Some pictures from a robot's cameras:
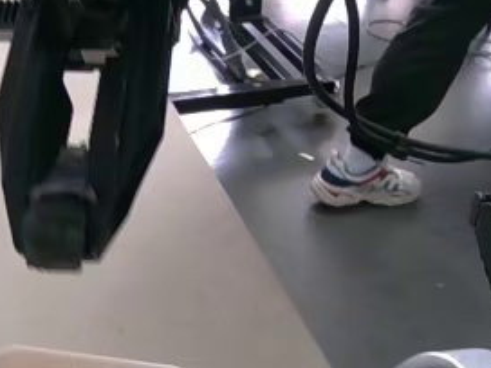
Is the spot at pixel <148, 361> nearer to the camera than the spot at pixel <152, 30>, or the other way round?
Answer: The spot at pixel <152, 30>.
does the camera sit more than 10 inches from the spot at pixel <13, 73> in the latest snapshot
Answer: No.
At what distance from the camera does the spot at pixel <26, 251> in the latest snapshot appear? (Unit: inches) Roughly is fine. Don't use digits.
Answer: Seven inches.
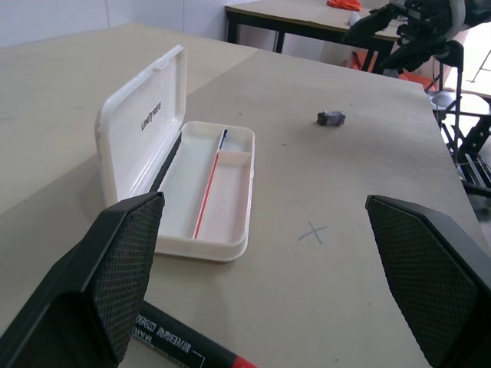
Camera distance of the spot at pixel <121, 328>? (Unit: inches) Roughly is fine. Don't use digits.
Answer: Three inches.
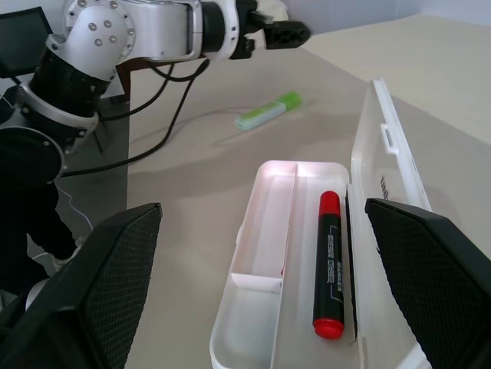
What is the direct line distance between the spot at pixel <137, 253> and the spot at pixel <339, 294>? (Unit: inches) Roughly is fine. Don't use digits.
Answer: Six inches.
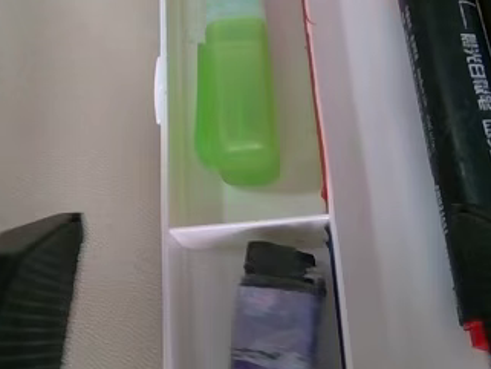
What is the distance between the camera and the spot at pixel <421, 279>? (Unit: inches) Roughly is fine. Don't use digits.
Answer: Six inches.
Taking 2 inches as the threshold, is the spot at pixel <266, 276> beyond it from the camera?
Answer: Yes.
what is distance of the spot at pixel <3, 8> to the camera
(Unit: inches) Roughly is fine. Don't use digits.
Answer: Eight inches.
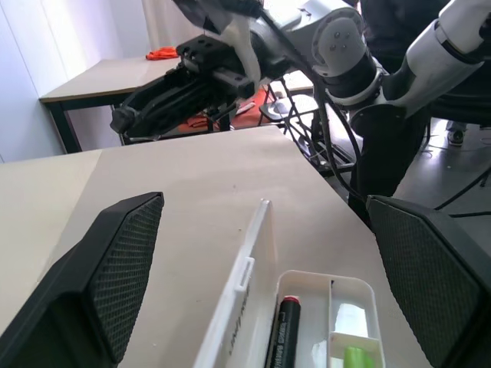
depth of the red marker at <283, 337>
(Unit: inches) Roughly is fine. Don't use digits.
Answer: Nine inches.
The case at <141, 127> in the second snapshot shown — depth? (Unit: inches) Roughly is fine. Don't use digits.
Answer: Nine inches.
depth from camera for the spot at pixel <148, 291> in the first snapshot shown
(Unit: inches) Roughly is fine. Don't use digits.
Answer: Twelve inches.
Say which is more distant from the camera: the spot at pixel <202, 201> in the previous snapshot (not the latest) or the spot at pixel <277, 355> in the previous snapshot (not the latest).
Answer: The spot at pixel <202, 201> in the previous snapshot (not the latest).
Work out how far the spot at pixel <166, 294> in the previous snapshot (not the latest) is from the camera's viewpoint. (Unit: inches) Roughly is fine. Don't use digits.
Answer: Six inches.
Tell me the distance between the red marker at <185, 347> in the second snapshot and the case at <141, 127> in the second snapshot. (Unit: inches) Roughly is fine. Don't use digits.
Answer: Six inches.
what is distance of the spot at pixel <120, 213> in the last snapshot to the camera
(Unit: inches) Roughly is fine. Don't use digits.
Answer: Three inches.
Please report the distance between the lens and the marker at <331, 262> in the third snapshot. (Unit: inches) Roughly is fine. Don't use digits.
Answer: Eight inches.
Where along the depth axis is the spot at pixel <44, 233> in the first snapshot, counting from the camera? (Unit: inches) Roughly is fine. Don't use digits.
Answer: Seven inches.
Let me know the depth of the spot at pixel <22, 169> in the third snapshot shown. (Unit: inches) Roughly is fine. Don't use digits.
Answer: Ten inches.
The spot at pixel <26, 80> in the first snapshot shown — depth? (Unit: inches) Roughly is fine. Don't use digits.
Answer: Seven inches.
